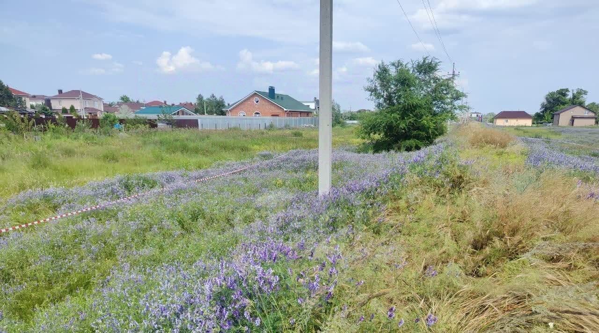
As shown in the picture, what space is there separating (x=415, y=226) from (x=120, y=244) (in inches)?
137

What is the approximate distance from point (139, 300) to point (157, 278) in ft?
1.03

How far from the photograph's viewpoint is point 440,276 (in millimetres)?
2398

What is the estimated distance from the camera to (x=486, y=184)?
4.26 m

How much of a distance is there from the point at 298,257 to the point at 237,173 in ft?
17.7

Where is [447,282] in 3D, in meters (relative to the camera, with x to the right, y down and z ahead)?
(1.12, 0.87, 2.35)

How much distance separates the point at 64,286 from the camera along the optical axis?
3033 mm

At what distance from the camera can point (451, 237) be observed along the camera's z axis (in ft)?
10.3

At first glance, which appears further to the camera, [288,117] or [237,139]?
[288,117]

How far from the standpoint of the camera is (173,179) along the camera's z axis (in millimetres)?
7105

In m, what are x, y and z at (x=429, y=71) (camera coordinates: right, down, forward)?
(6.49, -4.74, 15.53)

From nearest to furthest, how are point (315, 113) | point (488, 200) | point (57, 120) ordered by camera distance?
point (488, 200)
point (57, 120)
point (315, 113)

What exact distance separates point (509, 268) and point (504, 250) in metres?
0.23

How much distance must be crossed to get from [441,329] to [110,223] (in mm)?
4254

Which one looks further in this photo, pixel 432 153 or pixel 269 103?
pixel 269 103

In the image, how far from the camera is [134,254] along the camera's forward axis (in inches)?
133

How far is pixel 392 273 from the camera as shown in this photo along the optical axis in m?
2.40

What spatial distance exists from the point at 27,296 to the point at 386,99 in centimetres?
1559

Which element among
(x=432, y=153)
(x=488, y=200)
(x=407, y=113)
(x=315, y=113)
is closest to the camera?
(x=488, y=200)

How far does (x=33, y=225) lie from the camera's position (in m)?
4.67

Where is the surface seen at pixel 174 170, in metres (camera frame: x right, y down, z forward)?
(-3.47, 0.12, 8.61)

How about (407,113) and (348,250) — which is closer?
(348,250)

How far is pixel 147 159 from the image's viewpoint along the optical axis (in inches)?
428
